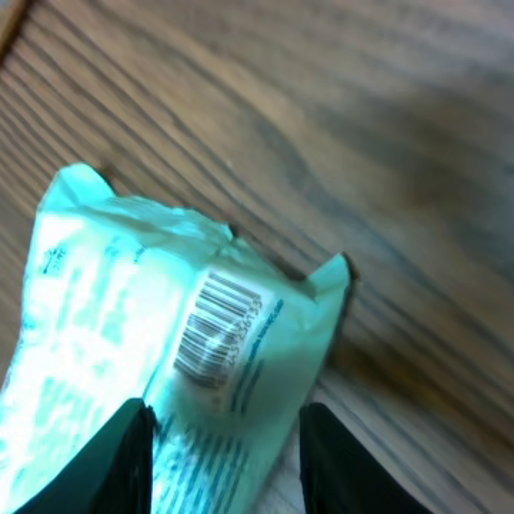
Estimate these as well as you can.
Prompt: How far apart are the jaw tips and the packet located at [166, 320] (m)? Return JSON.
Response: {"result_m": 0.026}

